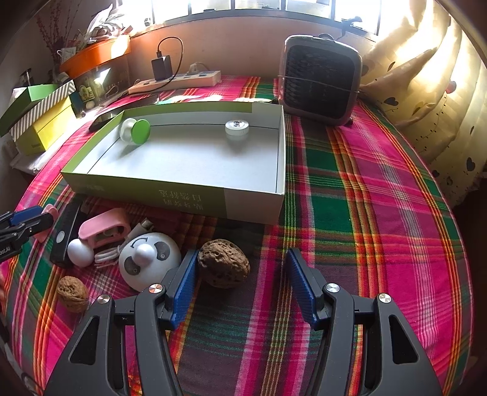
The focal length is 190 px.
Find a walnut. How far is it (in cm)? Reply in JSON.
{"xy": [224, 264], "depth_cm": 9.7}
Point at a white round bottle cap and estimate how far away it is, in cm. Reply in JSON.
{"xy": [237, 127], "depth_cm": 19.6}
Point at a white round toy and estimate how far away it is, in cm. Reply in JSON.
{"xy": [146, 259], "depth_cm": 10.1}
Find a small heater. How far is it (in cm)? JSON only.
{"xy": [320, 70], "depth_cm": 18.7}
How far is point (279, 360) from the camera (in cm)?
8.2
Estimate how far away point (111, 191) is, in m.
0.144
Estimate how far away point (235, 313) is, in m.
0.103
